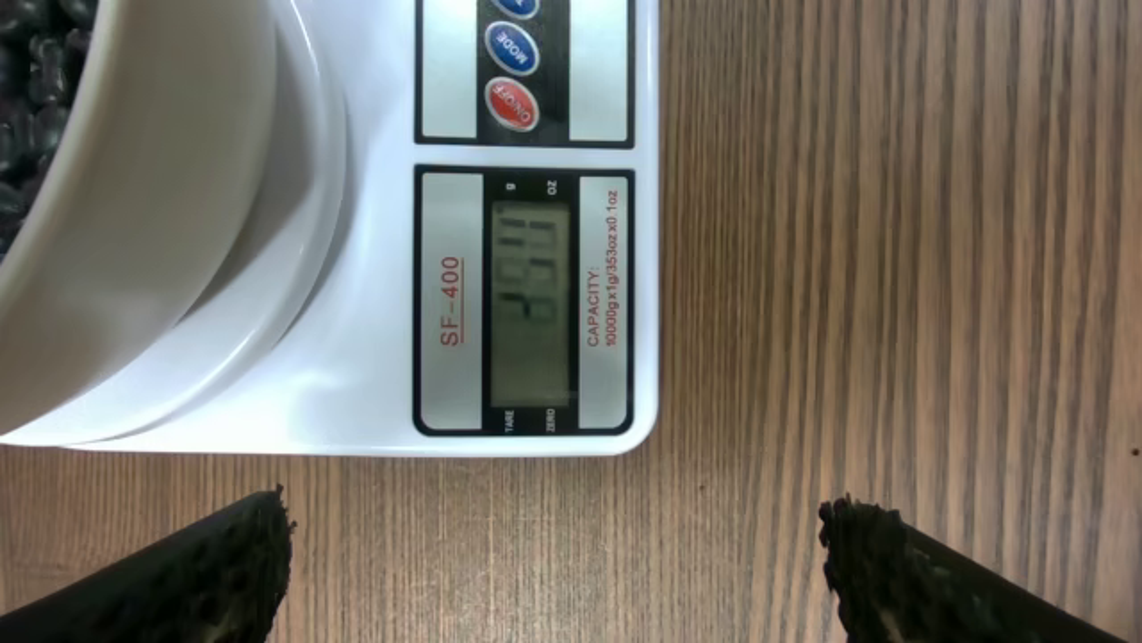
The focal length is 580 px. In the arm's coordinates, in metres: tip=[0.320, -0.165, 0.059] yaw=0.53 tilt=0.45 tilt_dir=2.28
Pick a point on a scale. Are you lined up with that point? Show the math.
Scale: pixel (422, 320)
Spot straight below the gripper: (587, 452)
Gap right in the picture ≈ -0.042 m
Gap up in the picture ≈ 0.034 m
Picture right, in the arm's axes = (cos(yaw), sin(yaw)) = (cos(0.53), sin(0.53)) = (0.863, 0.506)
Picture up, in the arm's axes = (-sin(yaw), cos(yaw)) = (-0.506, 0.863)
Move = gap right · picture right + gap up · picture up = -0.042 · (0.863, 0.506) + 0.034 · (-0.506, 0.863) = (-0.053, 0.008) m
New position = tip + move = (0.320, -0.165) + (-0.053, 0.008) = (0.267, -0.157) m
Distance to move = √((-0.053)² + 0.008²) = 0.054 m
Lined up (within 0.02 m)? 0.054 ≥ 0.02, so no
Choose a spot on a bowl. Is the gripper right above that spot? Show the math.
Bowl: pixel (148, 190)
Spot straight below the gripper: (587, 452)
Gap right in the picture ≈ -0.053 m
Gap up in the picture ≈ 0.051 m
Picture right, in the arm's axes = (cos(yaw), sin(yaw)) = (cos(0.53), sin(0.53)) = (0.863, 0.506)
Picture up, in the arm's axes = (-sin(yaw), cos(yaw)) = (-0.506, 0.863)
Move = gap right · picture right + gap up · picture up = -0.053 · (0.863, 0.506) + 0.051 · (-0.506, 0.863) = (-0.072, 0.017) m
New position = tip + move = (0.320, -0.165) + (-0.072, 0.017) = (0.248, -0.148) m
Distance to move = √((-0.072)² + 0.017²) = 0.074 m
Lined up (within 0.02 m)? 0.074 ≥ 0.02, so no
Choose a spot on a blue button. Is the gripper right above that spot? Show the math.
Blue button: pixel (513, 50)
Spot straight below the gripper: (587, 452)
Gap right in the picture ≈ -0.020 m
Gap up in the picture ≈ 0.103 m
Picture right, in the arm's axes = (cos(yaw), sin(yaw)) = (cos(0.53), sin(0.53)) = (0.863, 0.506)
Picture up, in the arm's axes = (-sin(yaw), cos(yaw)) = (-0.506, 0.863)
Move = gap right · picture right + gap up · picture up = -0.020 · (0.863, 0.506) + 0.103 · (-0.506, 0.863) = (-0.069, 0.079) m
New position = tip + move = (0.320, -0.165) + (-0.069, 0.079) = (0.251, -0.086) m
Distance to move = √((-0.069)² + 0.079²) = 0.105 m
Lined up (within 0.02 m)? 0.105 ≥ 0.02, so no
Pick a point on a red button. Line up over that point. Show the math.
Red button: pixel (513, 106)
Spot straight below the gripper: (587, 452)
Gap right in the picture ≈ -0.020 m
Gap up in the picture ≈ 0.088 m
Picture right, in the arm's axes = (cos(yaw), sin(yaw)) = (cos(0.53), sin(0.53)) = (0.863, 0.506)
Picture up, in the arm's axes = (-sin(yaw), cos(yaw)) = (-0.506, 0.863)
Move = gap right · picture right + gap up · picture up = -0.020 · (0.863, 0.506) + 0.088 · (-0.506, 0.863) = (-0.062, 0.066) m
New position = tip + move = (0.320, -0.165) + (-0.062, 0.066) = (0.258, -0.099) m
Distance to move = √((-0.062)² + 0.066²) = 0.091 m
Lined up before moving (within 0.02 m)? 0.091 ≥ 0.02, so no
